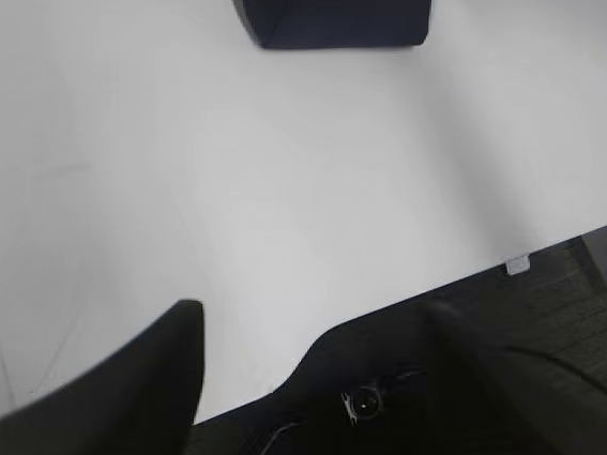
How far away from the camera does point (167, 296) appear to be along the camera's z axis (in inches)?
12.92

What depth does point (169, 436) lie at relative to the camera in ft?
0.324

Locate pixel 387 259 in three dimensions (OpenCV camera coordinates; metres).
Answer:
(0.057, 0.022, 0.361)

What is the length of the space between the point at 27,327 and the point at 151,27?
222mm

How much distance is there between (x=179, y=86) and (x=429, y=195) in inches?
7.71

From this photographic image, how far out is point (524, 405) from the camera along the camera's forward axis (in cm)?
7.7

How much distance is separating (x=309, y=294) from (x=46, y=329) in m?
0.158

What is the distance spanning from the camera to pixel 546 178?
0.404 metres

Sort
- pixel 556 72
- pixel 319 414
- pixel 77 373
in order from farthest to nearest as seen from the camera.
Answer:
pixel 319 414 → pixel 556 72 → pixel 77 373

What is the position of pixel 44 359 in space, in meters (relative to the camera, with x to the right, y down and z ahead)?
(-0.148, 0.075, 0.305)

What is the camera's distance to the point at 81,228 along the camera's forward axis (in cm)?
33.2

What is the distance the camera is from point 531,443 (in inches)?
2.70

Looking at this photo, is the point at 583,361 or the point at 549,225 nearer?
the point at 549,225

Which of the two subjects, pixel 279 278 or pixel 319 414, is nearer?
pixel 279 278

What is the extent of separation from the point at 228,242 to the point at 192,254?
0.024 meters

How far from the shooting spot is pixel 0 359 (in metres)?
0.302

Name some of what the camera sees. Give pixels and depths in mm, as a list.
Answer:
- lunch bag [339,14]: 355 mm
- dark fixture [366,403]: 904 mm

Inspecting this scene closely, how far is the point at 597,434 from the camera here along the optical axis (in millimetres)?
69
